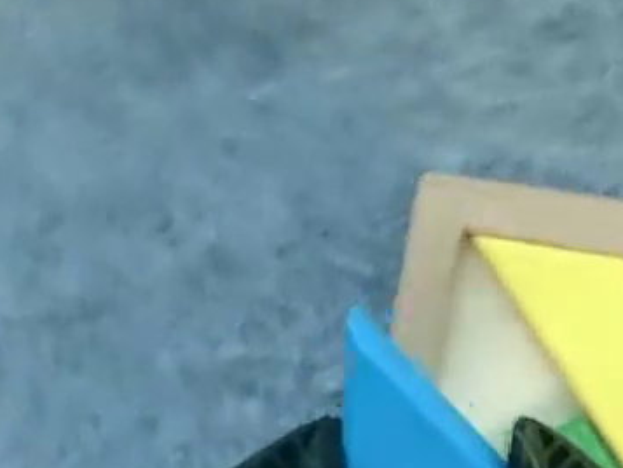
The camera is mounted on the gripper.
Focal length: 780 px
Identify whichever of the spot at pixel [592, 140] and the spot at pixel [311, 13] lies farther from the camera. the spot at pixel [311, 13]
Which one is closer up, the spot at pixel [58, 41] or the spot at pixel [369, 302]? the spot at pixel [369, 302]
So which is further, the spot at pixel [501, 425] or the spot at pixel [164, 332]? the spot at pixel [164, 332]
What distance separates the spot at pixel [540, 187] from the camera? Roughly is fine. 15 cm
